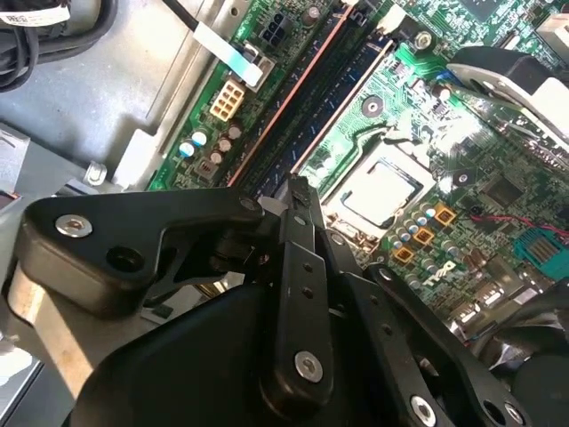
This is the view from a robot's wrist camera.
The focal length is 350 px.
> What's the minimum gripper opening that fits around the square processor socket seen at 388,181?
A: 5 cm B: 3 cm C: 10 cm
A
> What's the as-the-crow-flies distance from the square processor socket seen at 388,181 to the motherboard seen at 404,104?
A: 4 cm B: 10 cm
A
